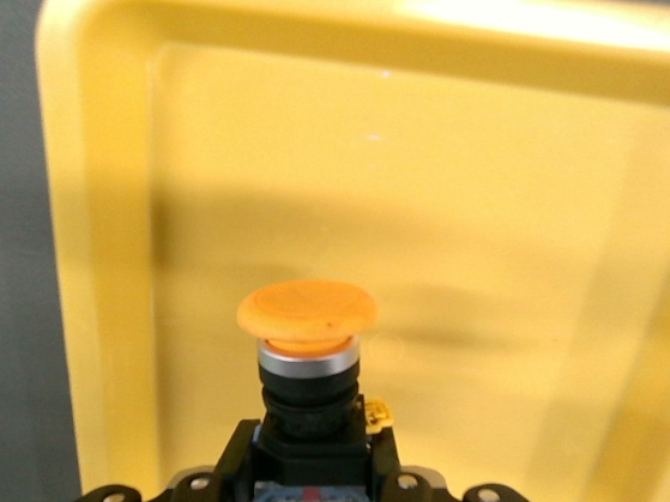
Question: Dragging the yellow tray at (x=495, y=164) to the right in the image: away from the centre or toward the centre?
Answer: Away from the centre

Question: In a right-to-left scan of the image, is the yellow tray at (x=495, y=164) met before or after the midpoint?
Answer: Before

